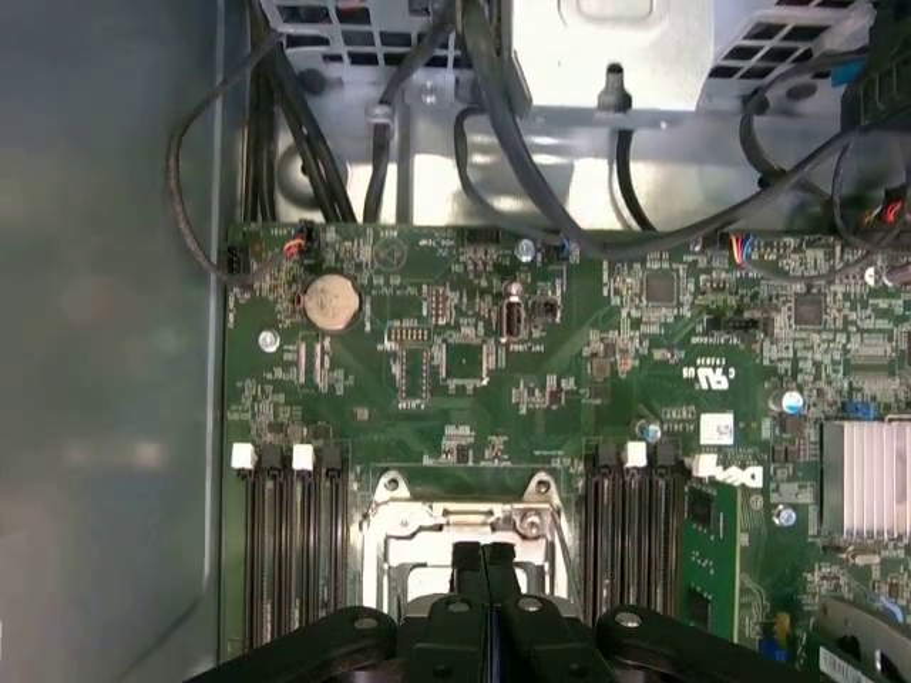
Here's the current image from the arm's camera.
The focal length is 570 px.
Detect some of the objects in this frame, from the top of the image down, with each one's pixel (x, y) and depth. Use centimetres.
1. black cable: [443, 23], 18.4 cm
2. black cable: [477, 34], 14.3 cm
3. silver screw: [429, 90], 22.3 cm
4. black cable: [625, 137], 22.1 cm
5. black cable: [769, 170], 20.3 cm
6. black cable: [491, 215], 22.6 cm
7. silver screw: [524, 249], 21.1 cm
8. silver screw: [268, 340], 20.8 cm
9. green motherboard: [676, 406], 21.3 cm
10. silver heat sink: [866, 473], 19.8 cm
11. black memory slot: [632, 481], 20.8 cm
12. black memory slot: [269, 508], 20.6 cm
13. silver screw: [785, 517], 21.1 cm
14. black memory slot: [595, 549], 20.8 cm
15. silver screw: [525, 604], 11.3 cm
16. silver screw: [629, 621], 10.7 cm

